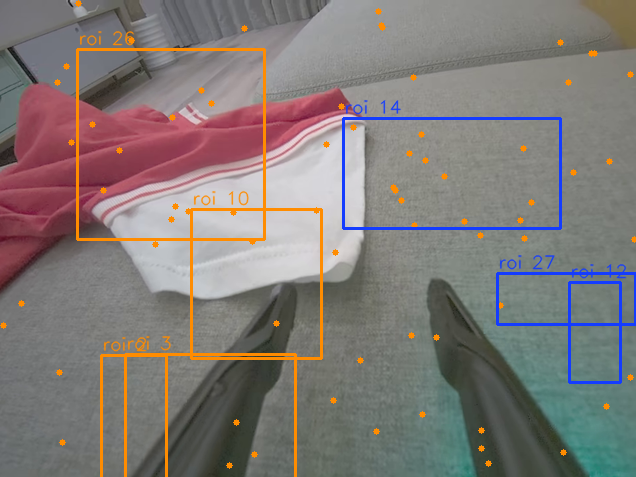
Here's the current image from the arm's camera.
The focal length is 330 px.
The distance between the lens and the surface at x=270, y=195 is 17.5 centimeters.
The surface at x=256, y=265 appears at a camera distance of 13.7 centimeters.
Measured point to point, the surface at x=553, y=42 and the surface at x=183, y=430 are 54.8 centimeters apart.
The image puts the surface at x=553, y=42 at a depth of 39.6 centimeters.
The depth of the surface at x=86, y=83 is 226.7 centimeters.
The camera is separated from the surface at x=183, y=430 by 6.1 centimeters.
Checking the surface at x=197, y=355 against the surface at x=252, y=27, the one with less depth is the surface at x=197, y=355.
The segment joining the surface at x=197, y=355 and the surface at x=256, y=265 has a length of 4.0 centimeters.
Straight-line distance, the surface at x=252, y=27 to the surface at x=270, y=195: 384.1 centimeters.
